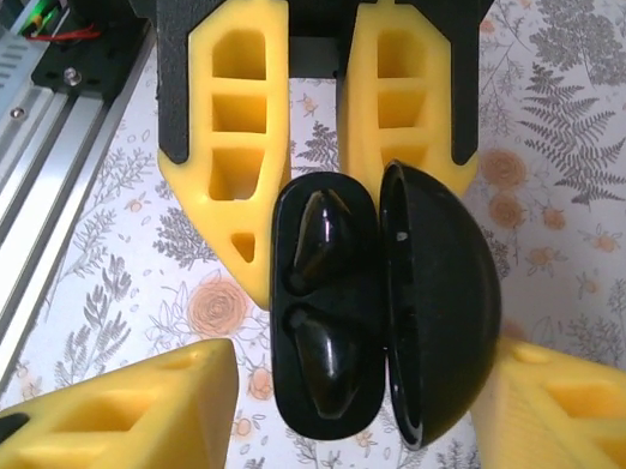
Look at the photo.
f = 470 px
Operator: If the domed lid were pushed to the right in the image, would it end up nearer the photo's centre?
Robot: no
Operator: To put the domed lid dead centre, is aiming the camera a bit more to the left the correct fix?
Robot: no
